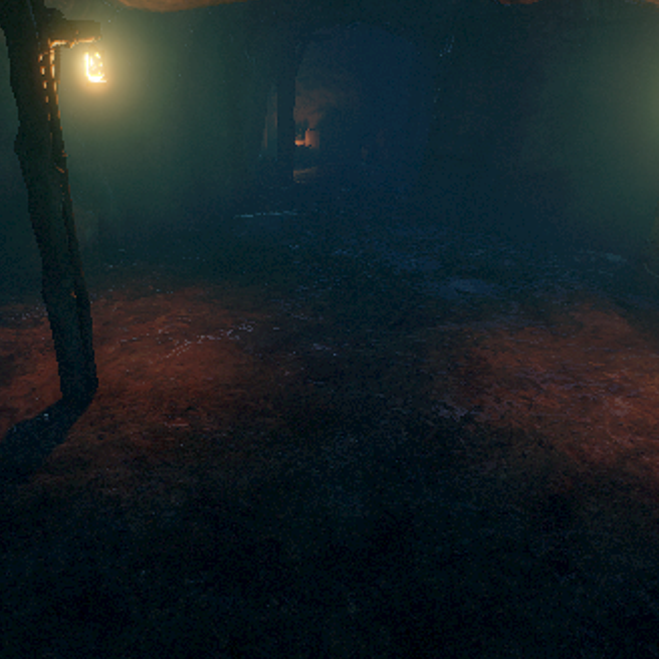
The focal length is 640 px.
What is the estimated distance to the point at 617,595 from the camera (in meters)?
5.38

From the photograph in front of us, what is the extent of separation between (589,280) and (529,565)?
29.5ft

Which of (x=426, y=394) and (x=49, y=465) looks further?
(x=426, y=394)

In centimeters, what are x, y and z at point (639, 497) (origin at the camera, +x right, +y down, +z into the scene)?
(322, 177, 680)

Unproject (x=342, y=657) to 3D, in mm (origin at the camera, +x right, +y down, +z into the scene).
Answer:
(97, 2491, 4661)

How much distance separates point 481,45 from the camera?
15.2m

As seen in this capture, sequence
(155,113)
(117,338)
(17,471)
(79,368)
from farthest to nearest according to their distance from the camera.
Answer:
(155,113)
(117,338)
(79,368)
(17,471)

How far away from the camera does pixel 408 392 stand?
845cm

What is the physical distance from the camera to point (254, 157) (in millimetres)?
20411

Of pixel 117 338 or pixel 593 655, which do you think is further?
pixel 117 338

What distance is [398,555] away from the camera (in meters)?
5.76

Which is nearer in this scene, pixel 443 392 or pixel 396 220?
pixel 443 392

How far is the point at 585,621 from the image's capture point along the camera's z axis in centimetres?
507

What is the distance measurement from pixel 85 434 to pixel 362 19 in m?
12.6

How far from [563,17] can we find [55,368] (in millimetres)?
12225

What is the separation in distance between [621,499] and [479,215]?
1065 cm

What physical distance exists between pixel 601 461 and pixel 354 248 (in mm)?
8355

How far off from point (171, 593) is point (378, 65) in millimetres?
23235

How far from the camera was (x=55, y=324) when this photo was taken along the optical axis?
24.3 ft

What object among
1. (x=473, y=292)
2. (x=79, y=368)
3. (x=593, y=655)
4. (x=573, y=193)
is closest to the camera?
(x=593, y=655)

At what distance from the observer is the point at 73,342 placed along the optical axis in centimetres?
759

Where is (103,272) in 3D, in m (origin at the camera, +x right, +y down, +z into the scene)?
(-4.40, -1.08, 12.36)

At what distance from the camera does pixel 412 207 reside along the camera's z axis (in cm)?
1743
